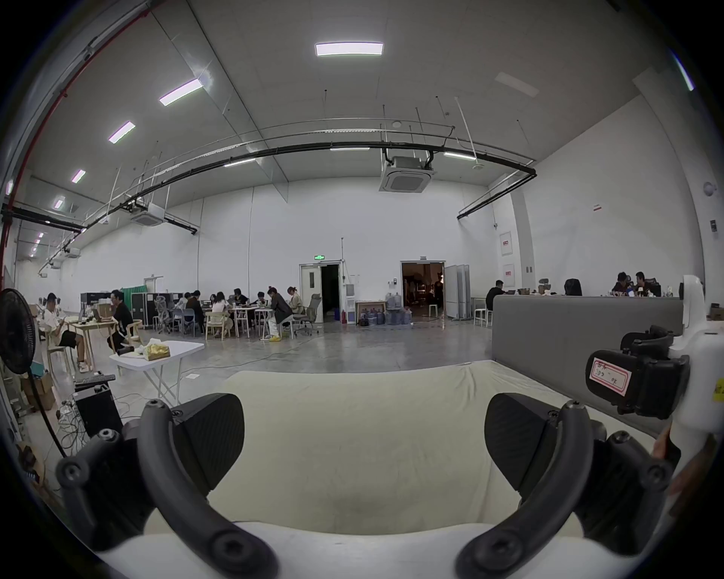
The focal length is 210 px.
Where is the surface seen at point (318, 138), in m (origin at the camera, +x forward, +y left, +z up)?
(4.906, 1.203, 4.187)

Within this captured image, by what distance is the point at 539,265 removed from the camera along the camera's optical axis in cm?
589.0

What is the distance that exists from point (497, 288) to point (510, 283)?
9.513 ft

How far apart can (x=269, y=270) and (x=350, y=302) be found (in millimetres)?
3111

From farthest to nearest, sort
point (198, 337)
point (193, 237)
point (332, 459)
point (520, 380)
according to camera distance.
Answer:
1. point (193, 237)
2. point (198, 337)
3. point (520, 380)
4. point (332, 459)

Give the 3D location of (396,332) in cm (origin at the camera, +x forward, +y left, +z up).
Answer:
(542.7, -88.9, -109.3)

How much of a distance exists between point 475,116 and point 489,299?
4.727 metres

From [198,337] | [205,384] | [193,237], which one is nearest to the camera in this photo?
[205,384]

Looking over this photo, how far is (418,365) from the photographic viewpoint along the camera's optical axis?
2986 millimetres

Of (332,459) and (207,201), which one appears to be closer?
(332,459)

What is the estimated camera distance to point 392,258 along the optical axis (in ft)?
24.302

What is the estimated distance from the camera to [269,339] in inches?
182.74

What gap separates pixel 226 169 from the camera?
5504mm

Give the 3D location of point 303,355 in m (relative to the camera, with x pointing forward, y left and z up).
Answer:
(3.621, 1.051, -1.157)

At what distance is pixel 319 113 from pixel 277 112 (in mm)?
998

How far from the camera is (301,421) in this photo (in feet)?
2.763

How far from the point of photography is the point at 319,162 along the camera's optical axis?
6214 mm

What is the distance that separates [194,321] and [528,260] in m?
10.778

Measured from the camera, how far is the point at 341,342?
15.090ft

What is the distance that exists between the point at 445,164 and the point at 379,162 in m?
2.278

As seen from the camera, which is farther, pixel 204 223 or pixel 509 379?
pixel 204 223

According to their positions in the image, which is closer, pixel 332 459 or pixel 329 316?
pixel 332 459

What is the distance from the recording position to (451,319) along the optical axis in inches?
269.03
